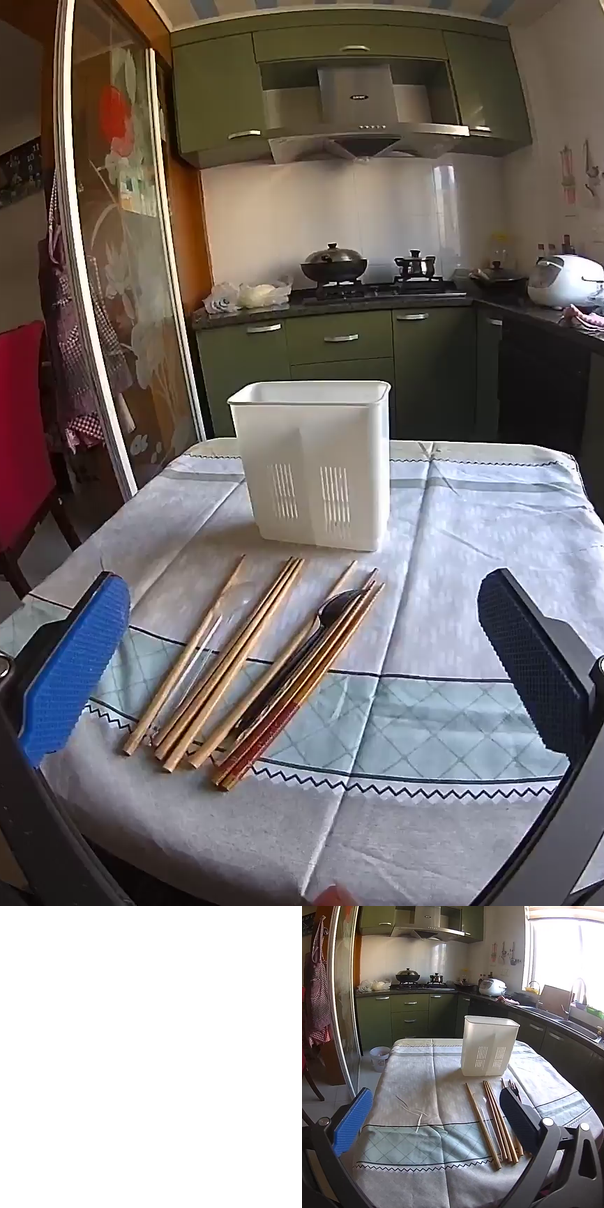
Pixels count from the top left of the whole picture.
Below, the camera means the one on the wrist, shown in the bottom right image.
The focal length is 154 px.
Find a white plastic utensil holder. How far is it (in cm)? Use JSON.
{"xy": [490, 1049], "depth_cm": 38.1}
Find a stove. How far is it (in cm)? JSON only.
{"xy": [421, 986], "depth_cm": 189.3}
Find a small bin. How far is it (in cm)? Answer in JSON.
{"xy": [379, 1058], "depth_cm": 149.9}
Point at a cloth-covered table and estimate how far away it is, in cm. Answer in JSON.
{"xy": [427, 1083], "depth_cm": 38.7}
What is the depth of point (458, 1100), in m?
0.336
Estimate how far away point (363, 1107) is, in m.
0.094
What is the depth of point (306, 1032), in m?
0.903
